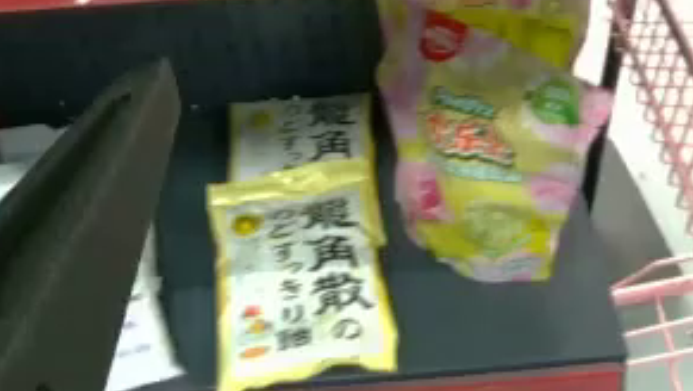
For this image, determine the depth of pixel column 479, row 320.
About 23.1 inches from the camera.

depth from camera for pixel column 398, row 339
Approximately 22.9 inches.

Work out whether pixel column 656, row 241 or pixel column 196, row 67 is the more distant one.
pixel column 656, row 241

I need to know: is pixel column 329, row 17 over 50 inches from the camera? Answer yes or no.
No.

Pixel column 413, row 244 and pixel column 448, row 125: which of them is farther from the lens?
My answer is pixel column 413, row 244.

